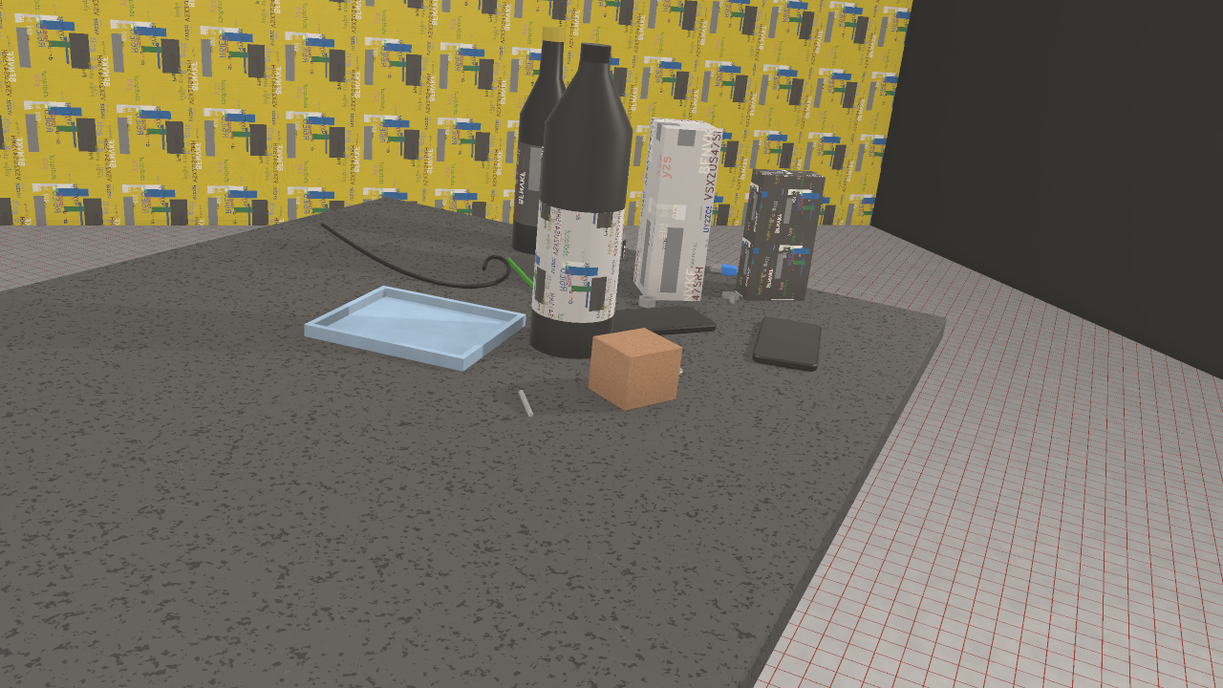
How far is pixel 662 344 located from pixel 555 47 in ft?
1.822

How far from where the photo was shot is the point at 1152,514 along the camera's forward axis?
2.596 m

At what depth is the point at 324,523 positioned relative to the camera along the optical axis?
71.1cm

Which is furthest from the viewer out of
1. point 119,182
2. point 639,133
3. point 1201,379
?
point 639,133

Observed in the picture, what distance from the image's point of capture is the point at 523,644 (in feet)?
1.989

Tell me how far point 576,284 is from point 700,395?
167 mm

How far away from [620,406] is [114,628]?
476 mm

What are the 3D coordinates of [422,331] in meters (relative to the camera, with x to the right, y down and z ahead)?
(-0.200, -0.014, 1.077)

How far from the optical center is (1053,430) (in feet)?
10.021

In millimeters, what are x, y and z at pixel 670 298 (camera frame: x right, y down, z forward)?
(73, -57, 1268)

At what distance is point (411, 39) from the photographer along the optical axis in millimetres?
4292

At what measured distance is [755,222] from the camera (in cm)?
127.2

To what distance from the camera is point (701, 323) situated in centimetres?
117.3

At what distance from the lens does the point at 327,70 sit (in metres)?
4.213

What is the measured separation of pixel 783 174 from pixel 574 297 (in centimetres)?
37.7

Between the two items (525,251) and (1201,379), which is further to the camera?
(1201,379)

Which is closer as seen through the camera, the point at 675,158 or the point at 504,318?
the point at 504,318
